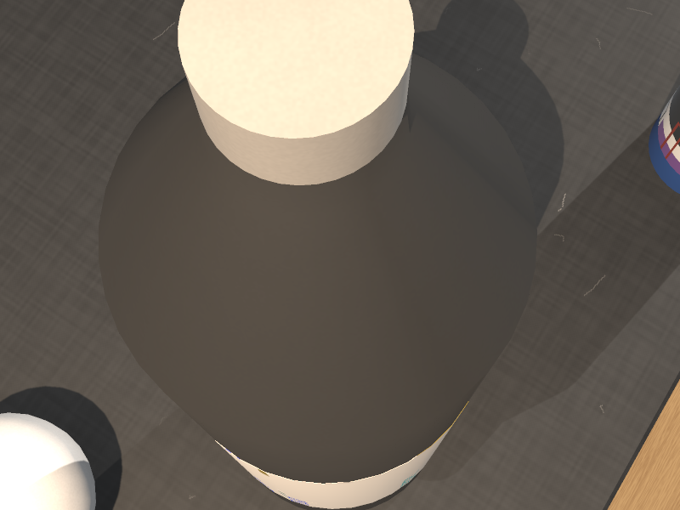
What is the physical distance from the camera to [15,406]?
0.43 metres

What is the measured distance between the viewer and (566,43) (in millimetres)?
475

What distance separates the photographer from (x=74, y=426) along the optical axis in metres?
0.42

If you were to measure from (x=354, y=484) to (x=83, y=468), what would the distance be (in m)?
0.15

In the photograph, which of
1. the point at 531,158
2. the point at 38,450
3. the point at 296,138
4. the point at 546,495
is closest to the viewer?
the point at 296,138

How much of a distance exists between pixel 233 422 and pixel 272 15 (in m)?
0.09

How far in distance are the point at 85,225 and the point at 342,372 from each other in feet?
0.98

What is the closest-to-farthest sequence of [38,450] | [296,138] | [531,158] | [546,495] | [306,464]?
[296,138]
[306,464]
[38,450]
[546,495]
[531,158]

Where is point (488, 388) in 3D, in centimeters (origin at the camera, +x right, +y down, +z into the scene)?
(6.2, 5.6, 42.7)

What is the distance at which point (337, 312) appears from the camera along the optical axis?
0.538 ft

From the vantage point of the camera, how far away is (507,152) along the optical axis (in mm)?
199

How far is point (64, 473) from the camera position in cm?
36.8

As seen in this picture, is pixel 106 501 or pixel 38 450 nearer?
pixel 38 450

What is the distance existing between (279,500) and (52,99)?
0.691 feet

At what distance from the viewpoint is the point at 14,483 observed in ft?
1.17

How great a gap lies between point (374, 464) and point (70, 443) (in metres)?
0.19

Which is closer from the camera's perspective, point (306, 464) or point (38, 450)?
point (306, 464)

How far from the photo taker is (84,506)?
37.5 centimetres

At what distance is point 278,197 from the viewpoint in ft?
0.47

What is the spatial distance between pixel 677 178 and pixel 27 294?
28.7 cm

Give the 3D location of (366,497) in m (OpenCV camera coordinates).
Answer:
(0.009, 0.081, 0.340)

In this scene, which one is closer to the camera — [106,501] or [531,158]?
[106,501]

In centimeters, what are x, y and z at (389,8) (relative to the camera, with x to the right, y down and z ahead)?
(0.6, -3.1, 13.0)
